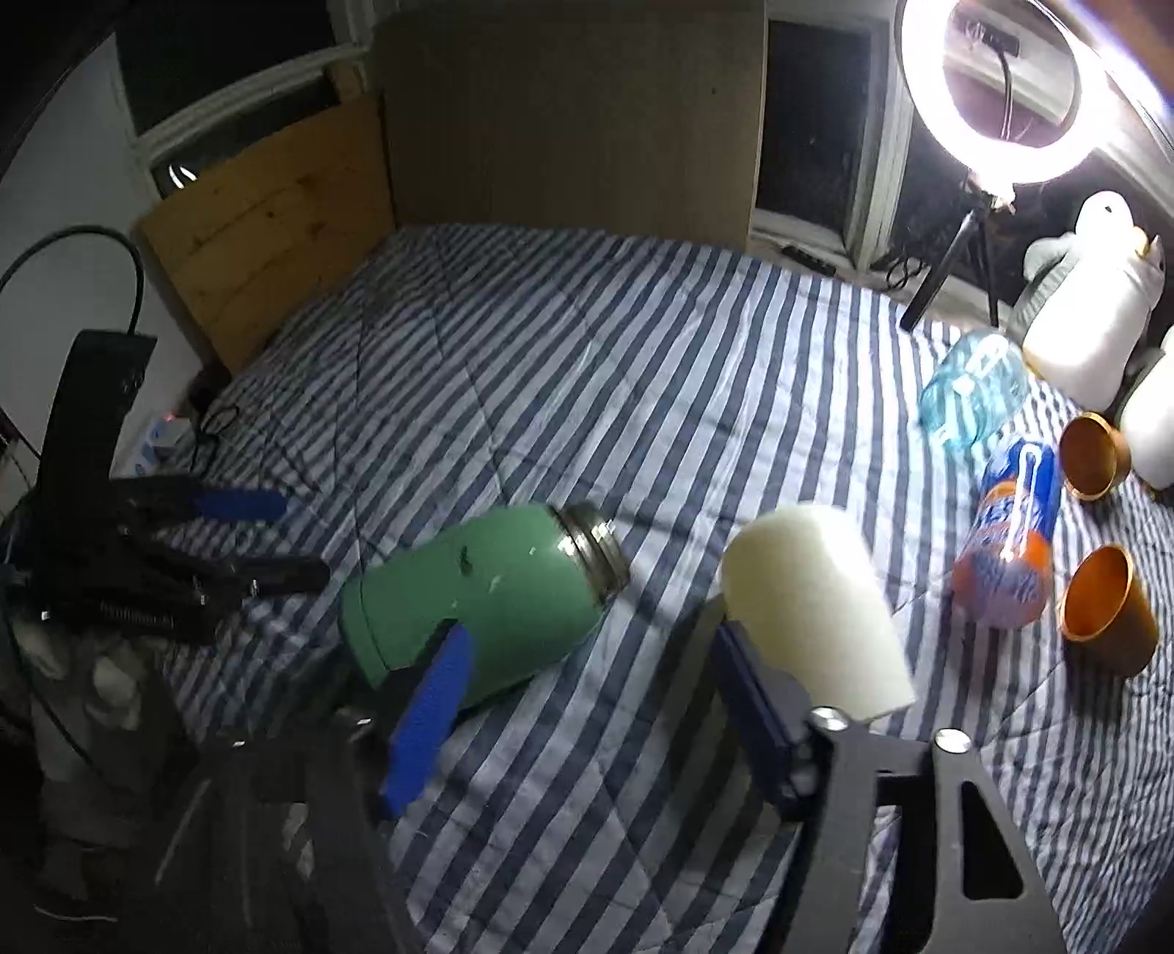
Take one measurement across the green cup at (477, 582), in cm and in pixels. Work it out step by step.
Real span ≈ 7.1 cm
Opposite edges: (451, 527), (523, 680)
Span in the image = √((523 − 451)² + (680 − 527)²) = 169 px
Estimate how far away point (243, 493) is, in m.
0.21
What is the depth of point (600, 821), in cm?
16.9
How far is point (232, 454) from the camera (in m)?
0.34
